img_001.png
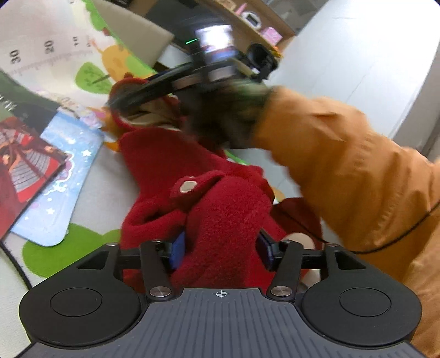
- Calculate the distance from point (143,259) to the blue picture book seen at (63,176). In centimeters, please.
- I get 16.4 centimeters.
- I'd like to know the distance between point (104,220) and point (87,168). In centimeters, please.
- Around 7.7 centimeters, point to point.
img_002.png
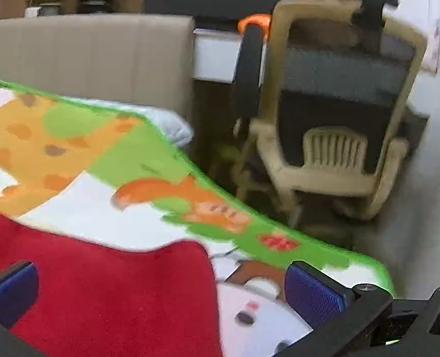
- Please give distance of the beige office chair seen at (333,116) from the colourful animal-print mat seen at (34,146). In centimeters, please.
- That's roughly 76.8 centimeters.
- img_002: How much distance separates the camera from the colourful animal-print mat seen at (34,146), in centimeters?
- I'd say 61.8 centimeters.
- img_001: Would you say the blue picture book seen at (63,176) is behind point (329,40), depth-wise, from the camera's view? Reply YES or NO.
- NO
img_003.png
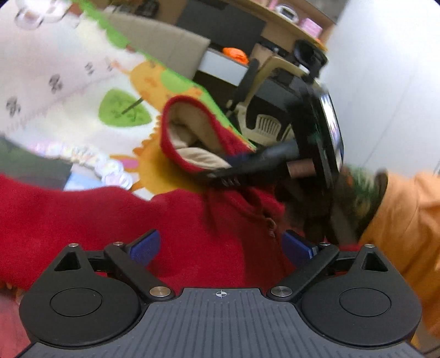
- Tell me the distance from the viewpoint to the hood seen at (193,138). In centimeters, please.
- It's 32.9 centimeters away.
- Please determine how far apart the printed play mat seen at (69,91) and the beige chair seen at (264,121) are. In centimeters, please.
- Roughly 104.1 centimeters in a straight line.
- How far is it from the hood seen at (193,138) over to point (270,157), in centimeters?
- Just about 16.5 centimeters.
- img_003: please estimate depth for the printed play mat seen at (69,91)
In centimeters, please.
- 28.0 centimeters from the camera.
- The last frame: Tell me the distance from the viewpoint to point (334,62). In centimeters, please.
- Estimated at 126.3 centimeters.
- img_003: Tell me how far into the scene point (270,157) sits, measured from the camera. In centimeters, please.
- It's roughly 20.2 centimeters from the lens.
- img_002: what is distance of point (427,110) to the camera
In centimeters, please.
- Estimated at 125.2 centimeters.
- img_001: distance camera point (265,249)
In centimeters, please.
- Roughly 10.2 centimeters from the viewpoint.
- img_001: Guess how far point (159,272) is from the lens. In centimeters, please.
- I'd estimate 7.2 centimeters.
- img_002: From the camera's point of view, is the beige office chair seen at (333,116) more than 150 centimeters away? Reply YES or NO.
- NO
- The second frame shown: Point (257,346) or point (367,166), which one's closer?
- Point (257,346).
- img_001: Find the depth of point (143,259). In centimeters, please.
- About 8.1 centimeters.
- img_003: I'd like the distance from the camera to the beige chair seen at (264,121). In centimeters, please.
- 115.0 centimeters or so.
